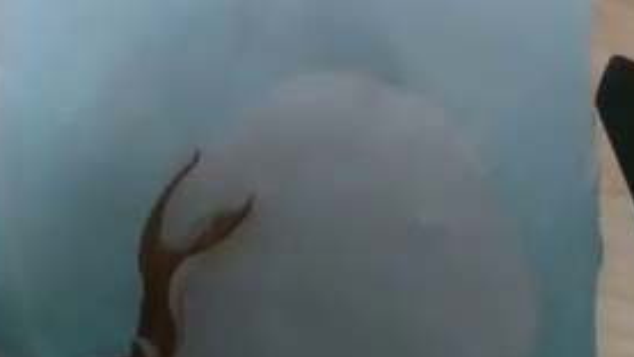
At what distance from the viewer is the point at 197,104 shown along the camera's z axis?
2.78 inches

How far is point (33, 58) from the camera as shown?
0.231 feet

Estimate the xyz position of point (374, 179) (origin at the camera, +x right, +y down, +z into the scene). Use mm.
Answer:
(5, 0, 72)

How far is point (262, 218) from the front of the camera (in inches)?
2.81

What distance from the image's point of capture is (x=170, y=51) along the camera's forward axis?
0.231 feet

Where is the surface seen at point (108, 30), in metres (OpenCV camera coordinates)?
(-0.020, -0.014, 0.070)

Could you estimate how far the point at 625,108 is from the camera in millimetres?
116

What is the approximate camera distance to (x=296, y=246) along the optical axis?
0.236ft

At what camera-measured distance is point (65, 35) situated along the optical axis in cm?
7.0

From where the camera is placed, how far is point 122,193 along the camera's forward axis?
0.071 metres

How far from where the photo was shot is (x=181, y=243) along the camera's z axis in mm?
71

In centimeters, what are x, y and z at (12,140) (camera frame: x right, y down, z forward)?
(-3.0, -0.4, 7.1)
